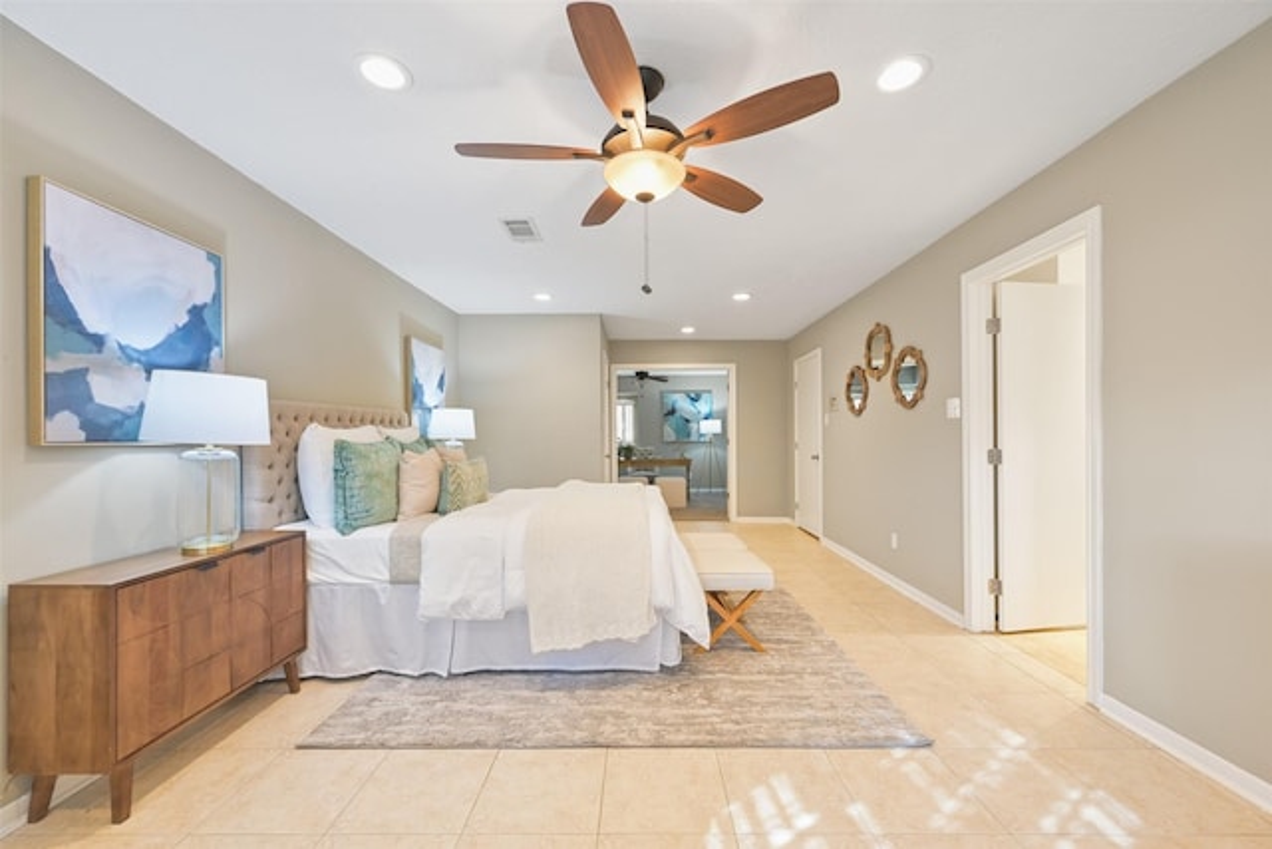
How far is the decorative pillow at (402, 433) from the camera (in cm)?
346.8
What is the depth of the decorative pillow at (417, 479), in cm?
279.7
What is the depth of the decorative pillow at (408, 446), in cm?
310.0
